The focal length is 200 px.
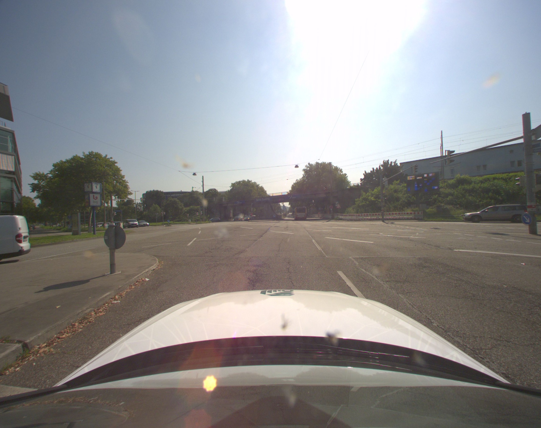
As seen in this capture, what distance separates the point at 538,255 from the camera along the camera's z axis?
243 inches

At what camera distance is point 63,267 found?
580 cm

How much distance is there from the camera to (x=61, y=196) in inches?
1480

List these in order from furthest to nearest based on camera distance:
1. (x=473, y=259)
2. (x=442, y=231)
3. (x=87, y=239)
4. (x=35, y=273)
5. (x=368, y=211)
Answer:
(x=368, y=211), (x=87, y=239), (x=442, y=231), (x=473, y=259), (x=35, y=273)

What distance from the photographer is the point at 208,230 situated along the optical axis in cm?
1927

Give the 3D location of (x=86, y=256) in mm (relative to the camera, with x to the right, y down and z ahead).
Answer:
(-6983, 1620, 7528)

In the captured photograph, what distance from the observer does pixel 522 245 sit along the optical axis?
7684 mm

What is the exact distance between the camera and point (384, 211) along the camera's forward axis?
1254 inches

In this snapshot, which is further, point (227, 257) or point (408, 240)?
point (408, 240)

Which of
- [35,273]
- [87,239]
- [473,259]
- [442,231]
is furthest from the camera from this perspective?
[87,239]

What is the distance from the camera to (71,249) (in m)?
11.5

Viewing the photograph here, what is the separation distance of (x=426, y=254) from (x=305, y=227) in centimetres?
1211

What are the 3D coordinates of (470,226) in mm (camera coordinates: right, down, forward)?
(15047, 1020, 15536)

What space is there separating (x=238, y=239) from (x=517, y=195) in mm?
33704

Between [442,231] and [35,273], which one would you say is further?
[442,231]

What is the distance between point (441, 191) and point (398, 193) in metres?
5.91

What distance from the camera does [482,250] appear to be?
7.13 meters

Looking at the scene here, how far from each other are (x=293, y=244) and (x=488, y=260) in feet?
21.5

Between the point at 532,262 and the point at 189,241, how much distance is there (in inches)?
531

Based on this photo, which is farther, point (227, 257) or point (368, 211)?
point (368, 211)

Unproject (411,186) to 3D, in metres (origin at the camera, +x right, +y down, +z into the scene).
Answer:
(20.65, -3.86, 30.40)

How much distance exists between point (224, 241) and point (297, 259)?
18.7ft

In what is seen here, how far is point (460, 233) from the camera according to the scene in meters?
11.9
